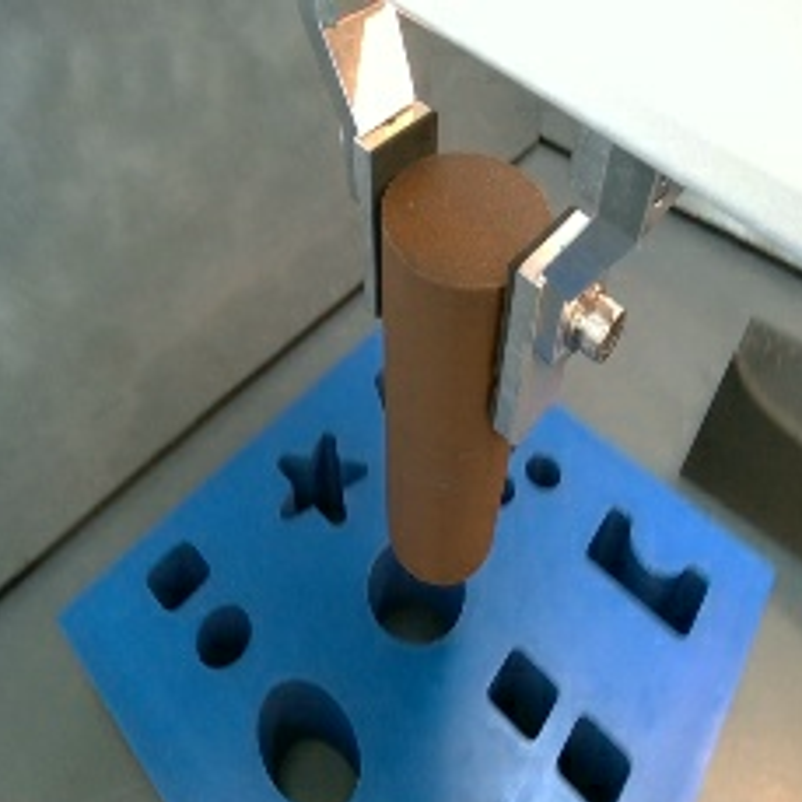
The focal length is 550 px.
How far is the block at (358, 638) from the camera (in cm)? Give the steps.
Physical size ~ 24.3 cm
Endpoints: (135, 550), (701, 774)
Apparent size = sqrt((701 - 135)**2 + (774 - 550)**2) = 609 px
Depth = focal length * physical size / apparent size = 550 * 24.3 / 609 = 21.9 cm
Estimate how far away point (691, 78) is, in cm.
6.6
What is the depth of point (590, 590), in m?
0.241
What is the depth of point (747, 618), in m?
0.237
